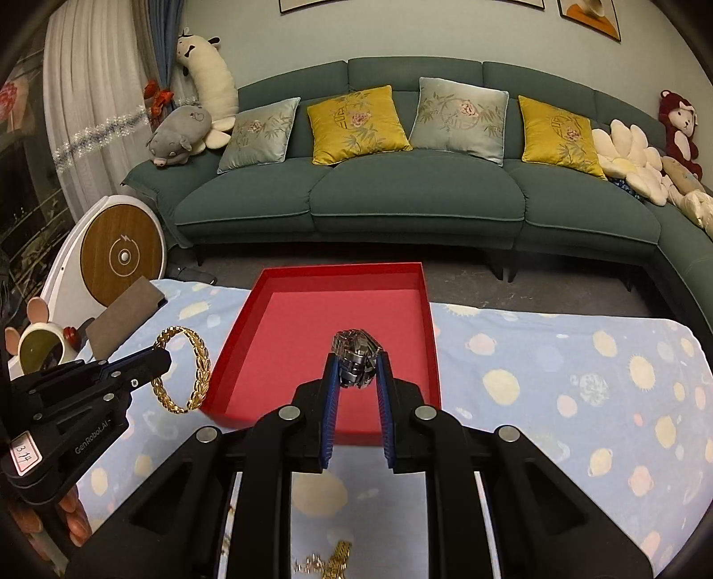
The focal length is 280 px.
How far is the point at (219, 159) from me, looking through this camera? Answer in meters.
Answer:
1.247 meters
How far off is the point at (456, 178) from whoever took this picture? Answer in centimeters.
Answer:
80.2 centimeters
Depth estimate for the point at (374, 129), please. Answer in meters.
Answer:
1.015 meters
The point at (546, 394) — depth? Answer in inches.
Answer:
9.6 inches
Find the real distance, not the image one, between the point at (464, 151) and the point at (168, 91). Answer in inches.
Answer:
70.7 inches
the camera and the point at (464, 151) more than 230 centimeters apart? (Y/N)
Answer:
N
